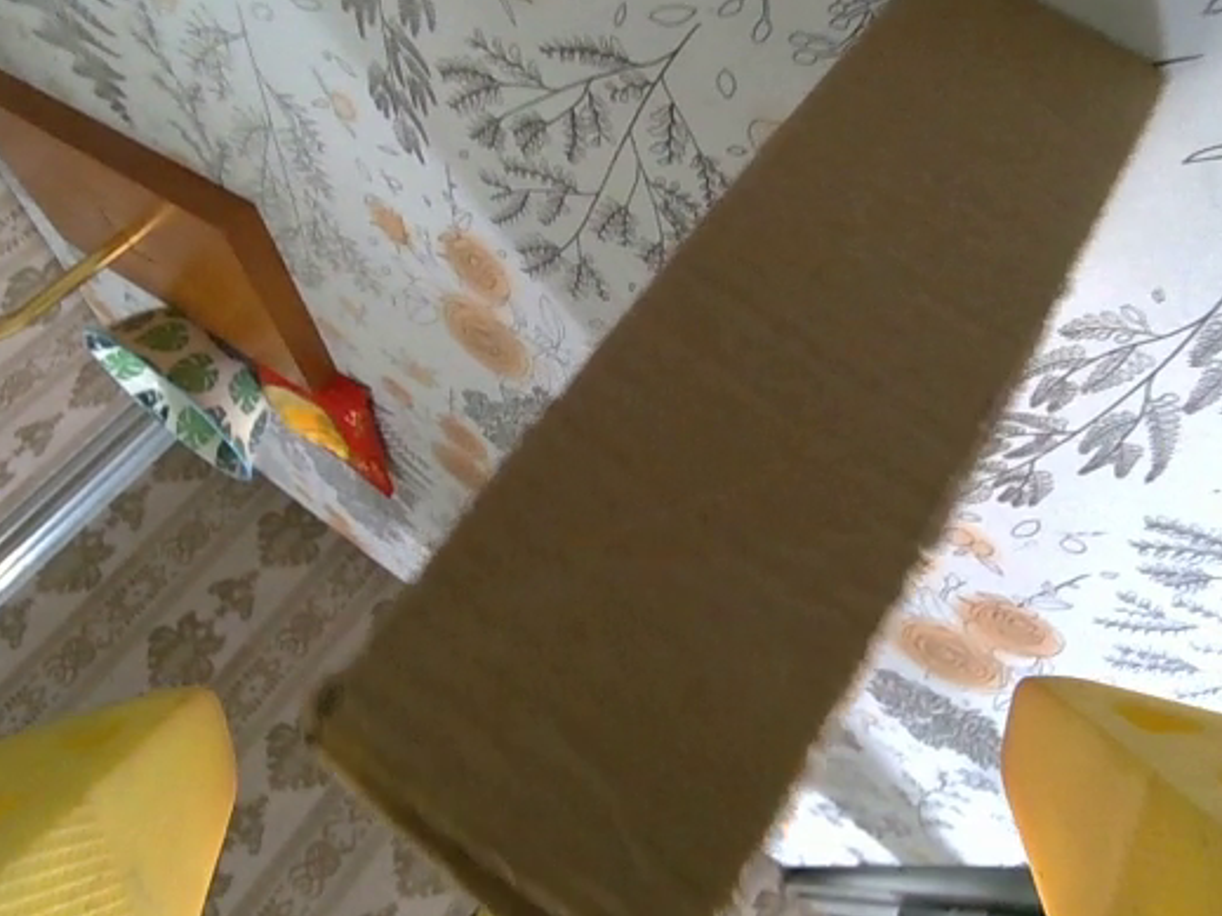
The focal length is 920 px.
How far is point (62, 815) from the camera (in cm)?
6.7
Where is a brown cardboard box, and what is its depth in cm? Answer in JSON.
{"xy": [587, 712], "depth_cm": 8.4}
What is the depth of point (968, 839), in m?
0.431
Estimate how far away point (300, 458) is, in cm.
67.7
